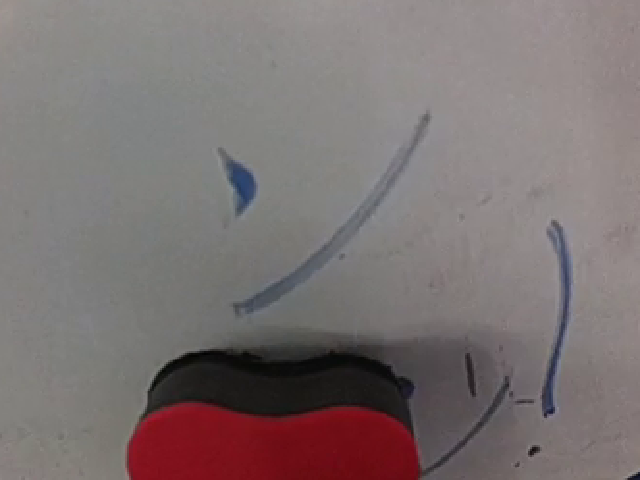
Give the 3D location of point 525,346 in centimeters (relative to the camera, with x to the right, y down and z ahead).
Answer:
(3.3, 1.7, 10.1)

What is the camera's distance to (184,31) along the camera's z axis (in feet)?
0.23

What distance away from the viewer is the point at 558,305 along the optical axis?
98 millimetres

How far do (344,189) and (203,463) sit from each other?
0.128 feet

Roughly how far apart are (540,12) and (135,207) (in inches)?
2.18

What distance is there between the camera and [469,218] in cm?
8.7

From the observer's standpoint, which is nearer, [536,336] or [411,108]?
[411,108]

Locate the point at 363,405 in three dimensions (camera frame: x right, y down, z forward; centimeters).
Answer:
(0.6, 2.0, 8.0)

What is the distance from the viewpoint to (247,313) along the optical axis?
9.1cm

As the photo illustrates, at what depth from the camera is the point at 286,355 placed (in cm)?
9.6

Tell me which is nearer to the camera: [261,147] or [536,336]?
[261,147]

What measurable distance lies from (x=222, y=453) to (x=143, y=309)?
0.02m

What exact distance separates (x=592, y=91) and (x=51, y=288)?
7.7 centimetres

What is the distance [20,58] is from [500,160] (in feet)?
0.20

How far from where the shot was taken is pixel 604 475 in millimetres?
128

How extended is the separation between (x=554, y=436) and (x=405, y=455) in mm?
50

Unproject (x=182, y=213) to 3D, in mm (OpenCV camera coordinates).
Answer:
(-17, -3, 82)

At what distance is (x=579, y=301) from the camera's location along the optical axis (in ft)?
0.32

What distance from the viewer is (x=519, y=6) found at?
72 millimetres

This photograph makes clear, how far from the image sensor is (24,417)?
0.10 meters

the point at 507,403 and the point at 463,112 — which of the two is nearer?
the point at 463,112
